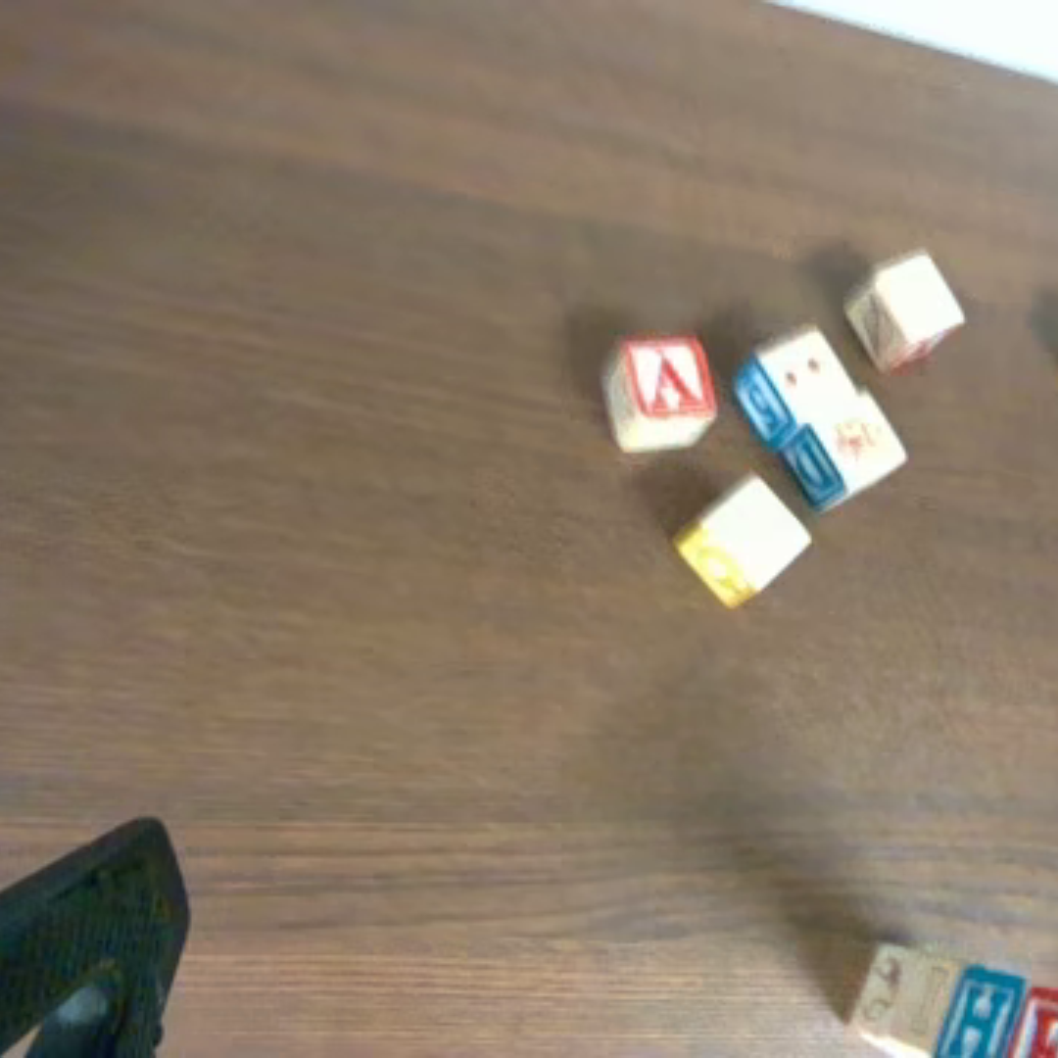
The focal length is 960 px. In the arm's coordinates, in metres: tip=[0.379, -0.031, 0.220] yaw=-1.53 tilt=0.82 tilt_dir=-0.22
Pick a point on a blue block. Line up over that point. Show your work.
Blue block: pixel (821, 483)
Where the gripper would land: (458, 859)
Error right in the picture ~ 0.129 m
Error up in the picture ~ 0.140 m
Picture right, in the arm's axes = (cos(yaw), sin(yaw)) = (cos(-1.53), sin(-1.53)) = (0.041, -0.999)
Picture up, in the arm's axes = (-sin(yaw), cos(yaw)) = (0.999, 0.041)
Move = error right * picture right + error up * picture up = 0.129 * (0.041, -0.999) + 0.140 * (0.999, 0.041) = (0.145, -0.123) m
Target = tip + move = (0.379, -0.031) + (0.145, -0.123) = (0.524, -0.154) m
Length of the move = sqrt(0.145**2 + (-0.123)**2) = 0.190 m
Lined up before the move (within 0.02 m)? 0.190 >= 0.02, so no
